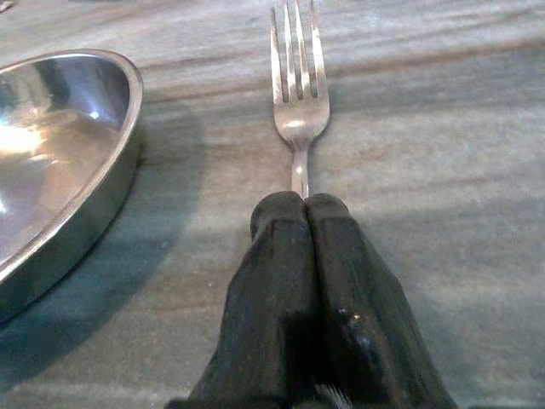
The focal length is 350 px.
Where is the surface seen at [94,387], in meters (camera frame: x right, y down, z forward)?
(-0.046, 0.049, 0.089)

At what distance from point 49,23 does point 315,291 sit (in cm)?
37.5

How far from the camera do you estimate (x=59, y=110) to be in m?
0.166

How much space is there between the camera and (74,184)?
142 millimetres

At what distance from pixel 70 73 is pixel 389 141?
5.74 inches

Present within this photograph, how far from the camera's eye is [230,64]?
7.25 inches

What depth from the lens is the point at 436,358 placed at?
7.5 cm

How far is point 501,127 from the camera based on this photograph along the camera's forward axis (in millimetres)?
114

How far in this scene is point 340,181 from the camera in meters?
0.115

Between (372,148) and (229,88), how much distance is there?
8.2 cm

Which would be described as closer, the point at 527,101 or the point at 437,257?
the point at 437,257

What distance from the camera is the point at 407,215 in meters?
0.100

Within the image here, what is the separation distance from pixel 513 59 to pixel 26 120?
219 mm

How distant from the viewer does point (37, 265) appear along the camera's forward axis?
0.320 feet

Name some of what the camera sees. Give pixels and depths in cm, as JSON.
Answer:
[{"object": "metal fork", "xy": [297, 85], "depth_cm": 15.2}]

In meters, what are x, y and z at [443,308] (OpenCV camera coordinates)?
(0.041, 0.026, 0.082)

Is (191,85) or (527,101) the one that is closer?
(527,101)

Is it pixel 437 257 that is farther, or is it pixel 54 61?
pixel 54 61
